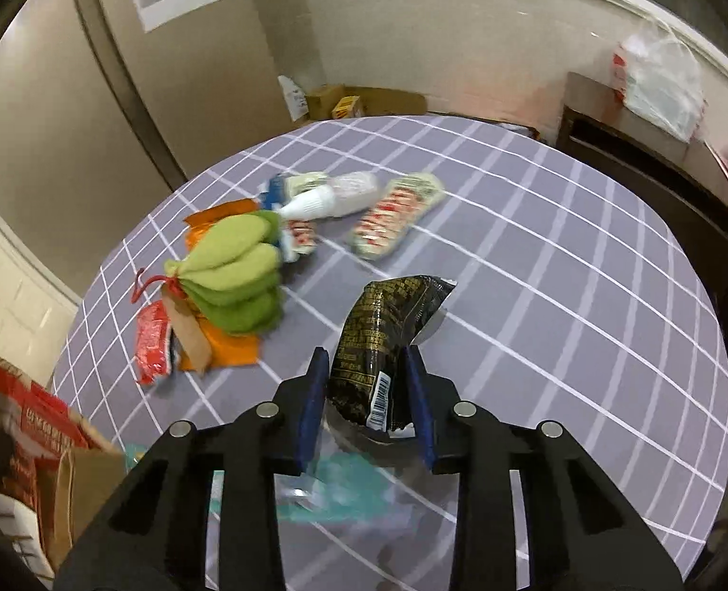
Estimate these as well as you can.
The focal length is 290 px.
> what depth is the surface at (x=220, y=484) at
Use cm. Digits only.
10.5
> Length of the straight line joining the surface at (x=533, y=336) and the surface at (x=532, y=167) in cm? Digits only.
14.2
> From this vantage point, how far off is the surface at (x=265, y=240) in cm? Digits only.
14.7
